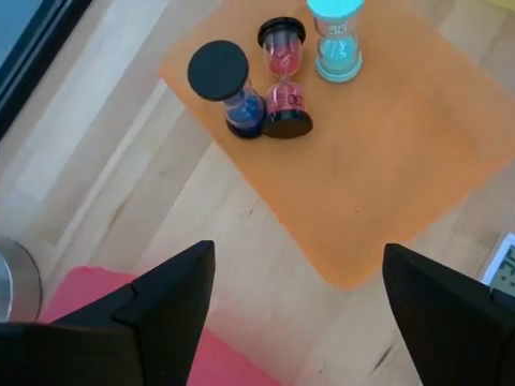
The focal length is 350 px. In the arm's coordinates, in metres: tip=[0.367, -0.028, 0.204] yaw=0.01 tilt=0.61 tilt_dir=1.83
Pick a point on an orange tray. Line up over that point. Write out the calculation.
Orange tray: at (390, 139)
Going straight down, the gripper lands at: (317, 271)
Error right in the image ≈ 0.071 m
Error up in the image ≈ 0.118 m
Image right, in the arm's axes = (cos(yaw), sin(yaw)) = (cos(0.01), sin(0.01)) = (1.000, 0.010)
Image up, in the arm's axes = (-sin(yaw), cos(yaw)) = (-0.010, 1.000)
Move = error right × image right + error up × image up = 0.071 × (1.000, 0.010) + 0.118 × (-0.010, 1.000) = (0.070, 0.119) m
Goal = tip + move = (0.367, -0.028) + (0.070, 0.119) = (0.437, 0.091) m
Length of the move = √(0.070² + 0.119²) = 0.138 m
Lined up to begin with (within 0.02 m)? 0.138 ≥ 0.02, so no
